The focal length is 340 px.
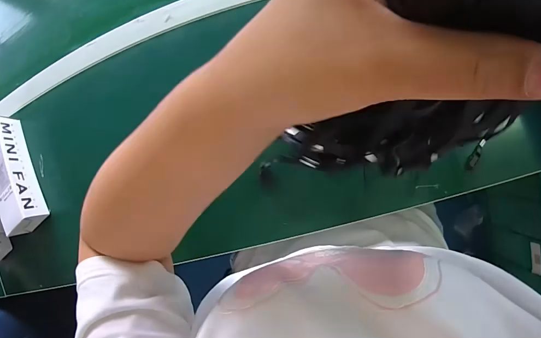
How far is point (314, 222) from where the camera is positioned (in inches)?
15.05

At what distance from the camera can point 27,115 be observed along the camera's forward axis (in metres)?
0.441

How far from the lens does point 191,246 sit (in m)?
0.408

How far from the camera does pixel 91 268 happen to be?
0.237 metres

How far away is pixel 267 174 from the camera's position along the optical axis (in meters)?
0.382

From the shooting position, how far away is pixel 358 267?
0.217m

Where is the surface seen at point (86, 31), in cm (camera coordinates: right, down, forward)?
(-28.6, -21.1, 42.7)

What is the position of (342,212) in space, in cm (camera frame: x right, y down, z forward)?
(8.2, 5.0, 37.8)

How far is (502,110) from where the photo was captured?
0.341 meters

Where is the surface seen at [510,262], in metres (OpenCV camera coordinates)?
(0.752, 0.289, 0.835)

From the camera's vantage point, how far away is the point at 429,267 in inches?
7.95

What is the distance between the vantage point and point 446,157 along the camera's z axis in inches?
14.04

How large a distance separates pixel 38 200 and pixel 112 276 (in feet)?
0.999
